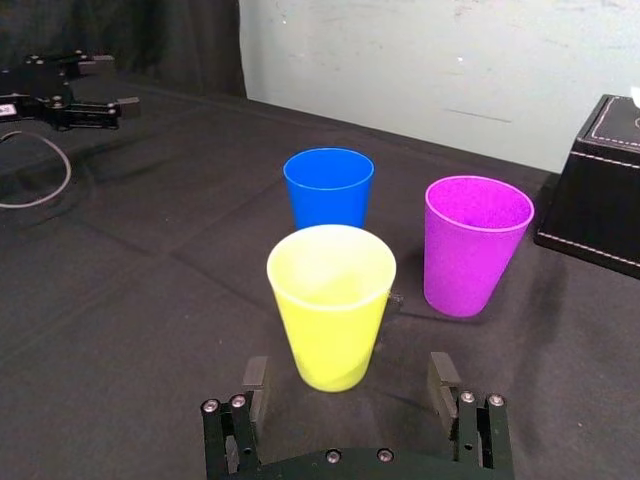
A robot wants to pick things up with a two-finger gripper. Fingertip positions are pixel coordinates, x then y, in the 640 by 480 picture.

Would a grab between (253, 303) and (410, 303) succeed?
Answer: Yes

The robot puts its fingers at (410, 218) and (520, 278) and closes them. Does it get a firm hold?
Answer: Yes

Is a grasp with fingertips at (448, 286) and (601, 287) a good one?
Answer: No

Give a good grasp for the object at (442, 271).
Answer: [[404, 224], [537, 255]]

